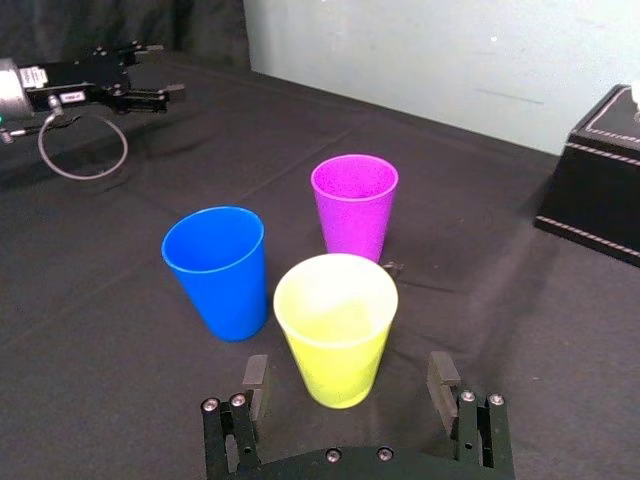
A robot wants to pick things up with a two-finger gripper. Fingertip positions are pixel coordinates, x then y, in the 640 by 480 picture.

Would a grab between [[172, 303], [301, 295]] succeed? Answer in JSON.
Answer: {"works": false, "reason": "blocked"}

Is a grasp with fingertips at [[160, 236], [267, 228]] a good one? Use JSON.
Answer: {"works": false, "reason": "slips"}

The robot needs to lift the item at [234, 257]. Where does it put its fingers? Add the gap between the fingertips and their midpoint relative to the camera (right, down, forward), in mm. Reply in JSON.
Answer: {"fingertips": [[159, 290], [284, 252]], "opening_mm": 85, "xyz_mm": [-67, 16, 266]}

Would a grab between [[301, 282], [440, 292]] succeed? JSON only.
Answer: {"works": false, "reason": "slips"}

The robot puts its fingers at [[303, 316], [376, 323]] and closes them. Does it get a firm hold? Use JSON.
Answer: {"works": false, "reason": "too_narrow"}

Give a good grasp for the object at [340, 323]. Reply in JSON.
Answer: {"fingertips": [[262, 330], [411, 325]]}

